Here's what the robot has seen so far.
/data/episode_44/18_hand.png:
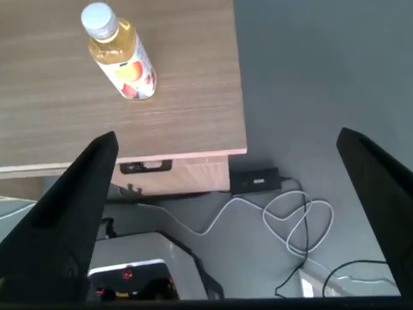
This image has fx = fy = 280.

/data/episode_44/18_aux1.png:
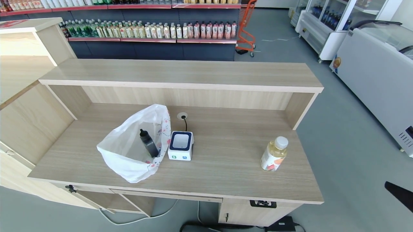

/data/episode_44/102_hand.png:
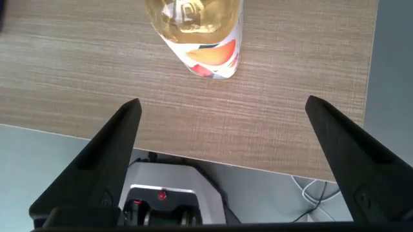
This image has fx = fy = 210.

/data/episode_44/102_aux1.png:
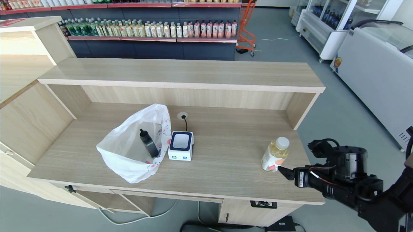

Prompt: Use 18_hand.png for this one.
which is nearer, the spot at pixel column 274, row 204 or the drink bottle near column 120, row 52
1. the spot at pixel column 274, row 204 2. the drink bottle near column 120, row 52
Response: 2

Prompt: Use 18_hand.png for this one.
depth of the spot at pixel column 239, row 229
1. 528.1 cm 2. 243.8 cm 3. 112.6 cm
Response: 3

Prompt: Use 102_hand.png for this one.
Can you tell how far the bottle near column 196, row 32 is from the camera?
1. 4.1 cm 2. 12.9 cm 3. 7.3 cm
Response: 2

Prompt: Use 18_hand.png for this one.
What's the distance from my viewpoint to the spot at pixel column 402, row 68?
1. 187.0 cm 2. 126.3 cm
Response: 2

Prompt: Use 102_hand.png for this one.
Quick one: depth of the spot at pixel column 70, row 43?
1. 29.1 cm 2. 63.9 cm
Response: 1

